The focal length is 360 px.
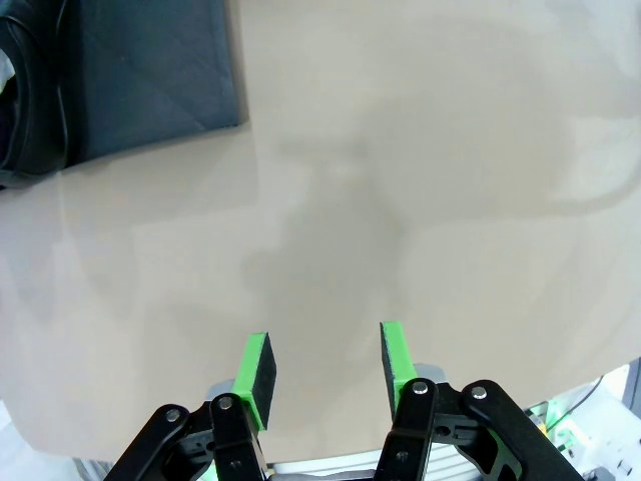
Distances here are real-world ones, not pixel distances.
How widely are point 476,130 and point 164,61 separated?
299mm

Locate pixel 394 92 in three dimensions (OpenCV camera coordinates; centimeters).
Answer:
(7.0, -14.9, 32.8)

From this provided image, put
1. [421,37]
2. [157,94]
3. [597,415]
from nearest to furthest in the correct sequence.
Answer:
[157,94] → [421,37] → [597,415]

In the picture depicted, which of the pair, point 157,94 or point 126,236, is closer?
point 157,94

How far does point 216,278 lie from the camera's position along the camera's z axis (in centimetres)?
34.8

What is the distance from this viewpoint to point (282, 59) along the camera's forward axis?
12.48 inches

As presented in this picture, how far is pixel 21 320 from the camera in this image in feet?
1.122

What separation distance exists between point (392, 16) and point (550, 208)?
27.1cm

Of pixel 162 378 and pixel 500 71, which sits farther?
pixel 162 378

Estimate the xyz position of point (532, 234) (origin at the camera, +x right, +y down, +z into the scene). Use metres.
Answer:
(0.234, -0.013, 0.359)

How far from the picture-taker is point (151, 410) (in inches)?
14.50

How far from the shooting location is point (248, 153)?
1.084 ft

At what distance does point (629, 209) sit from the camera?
364 millimetres

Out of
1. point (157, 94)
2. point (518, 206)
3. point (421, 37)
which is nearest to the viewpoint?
point (157, 94)

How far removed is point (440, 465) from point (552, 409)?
9.42 inches

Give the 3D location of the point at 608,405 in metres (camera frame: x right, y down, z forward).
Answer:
(0.547, 0.304, 0.490)

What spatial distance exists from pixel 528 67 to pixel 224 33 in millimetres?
322

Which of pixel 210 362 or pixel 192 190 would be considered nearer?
pixel 192 190

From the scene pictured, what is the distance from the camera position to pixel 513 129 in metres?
0.340

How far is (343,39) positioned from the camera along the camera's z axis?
31.7cm

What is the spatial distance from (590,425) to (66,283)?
85.0cm

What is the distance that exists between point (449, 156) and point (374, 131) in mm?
80

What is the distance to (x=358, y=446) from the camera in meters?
0.389
